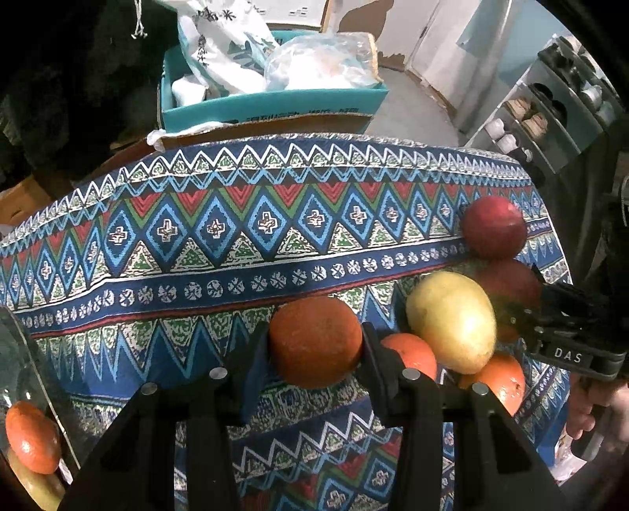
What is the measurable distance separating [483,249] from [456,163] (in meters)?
0.108

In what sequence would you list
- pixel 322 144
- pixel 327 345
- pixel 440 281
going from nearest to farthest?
1. pixel 327 345
2. pixel 440 281
3. pixel 322 144

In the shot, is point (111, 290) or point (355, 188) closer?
point (111, 290)

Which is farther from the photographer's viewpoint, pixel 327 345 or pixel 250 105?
pixel 250 105

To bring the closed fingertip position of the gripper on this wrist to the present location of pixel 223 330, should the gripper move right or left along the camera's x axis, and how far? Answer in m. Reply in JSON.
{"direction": "left", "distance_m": 0.053}

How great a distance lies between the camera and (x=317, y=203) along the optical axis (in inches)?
7.12

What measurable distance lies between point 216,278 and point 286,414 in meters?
0.095

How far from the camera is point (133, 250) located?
12.4 cm

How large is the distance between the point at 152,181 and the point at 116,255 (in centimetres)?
5.8

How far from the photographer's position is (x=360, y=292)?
0.566 ft

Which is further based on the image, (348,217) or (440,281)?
(348,217)

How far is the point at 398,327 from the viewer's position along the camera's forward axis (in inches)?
6.75

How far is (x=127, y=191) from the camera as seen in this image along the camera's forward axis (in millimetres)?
131

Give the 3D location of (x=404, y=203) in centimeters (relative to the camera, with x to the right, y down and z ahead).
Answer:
(8.5, -5.7, 20.6)

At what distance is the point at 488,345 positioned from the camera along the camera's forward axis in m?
0.123

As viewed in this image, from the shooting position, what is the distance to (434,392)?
5.9 cm

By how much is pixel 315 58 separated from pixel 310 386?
42.2 cm

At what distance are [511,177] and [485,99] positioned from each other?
1090 mm

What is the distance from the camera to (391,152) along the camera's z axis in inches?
7.90

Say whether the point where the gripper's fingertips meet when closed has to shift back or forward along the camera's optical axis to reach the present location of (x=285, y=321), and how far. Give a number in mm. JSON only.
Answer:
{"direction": "back", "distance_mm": 33}

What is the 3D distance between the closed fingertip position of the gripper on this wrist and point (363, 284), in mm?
62

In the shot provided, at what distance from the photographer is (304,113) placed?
30.2cm

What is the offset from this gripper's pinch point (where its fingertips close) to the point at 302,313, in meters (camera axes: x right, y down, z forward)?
(-0.004, -0.015, -0.032)

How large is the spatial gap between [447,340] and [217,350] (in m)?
0.139

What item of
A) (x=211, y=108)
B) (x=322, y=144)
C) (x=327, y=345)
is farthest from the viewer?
(x=211, y=108)

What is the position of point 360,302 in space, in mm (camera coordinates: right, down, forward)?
(35, 27, 170)

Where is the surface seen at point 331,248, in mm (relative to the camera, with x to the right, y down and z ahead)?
(14, -12, 176)
